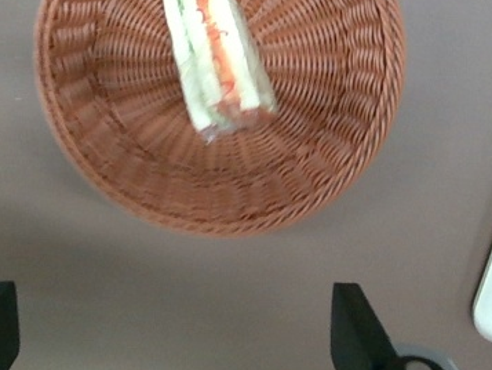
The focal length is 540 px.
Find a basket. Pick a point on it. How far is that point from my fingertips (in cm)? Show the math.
Where the fingertips would meet: at (179, 290), depth: about 16.3 cm
Basket: at (325, 153), depth: about 46.1 cm
Ahead = object depth - fingertip depth = 46.1 - 16.3 = 29.8 cm
Right of the fingertips: about 10.4 cm
Down from the fingertips: about -2.2 cm
Straight-line distance = sqrt(ahead^2 + right^2 + down^2) = sqrt(29.8^2 + 10.4^2 + (-2.2)^2) = 31.6 cm
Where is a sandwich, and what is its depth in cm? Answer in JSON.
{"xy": [212, 49], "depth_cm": 36.9}
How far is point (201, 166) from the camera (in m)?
0.490
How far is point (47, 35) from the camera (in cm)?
41.9
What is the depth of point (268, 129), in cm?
47.5
